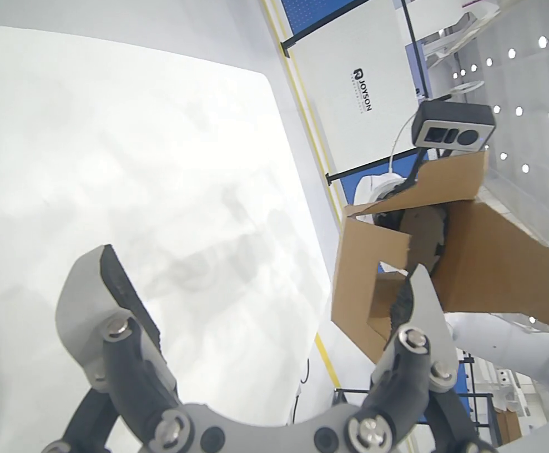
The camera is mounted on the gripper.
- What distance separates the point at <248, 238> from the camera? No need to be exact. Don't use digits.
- forty-five centimetres
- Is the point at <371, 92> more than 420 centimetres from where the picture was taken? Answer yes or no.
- no
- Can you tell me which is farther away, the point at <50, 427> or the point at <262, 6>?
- the point at <262, 6>
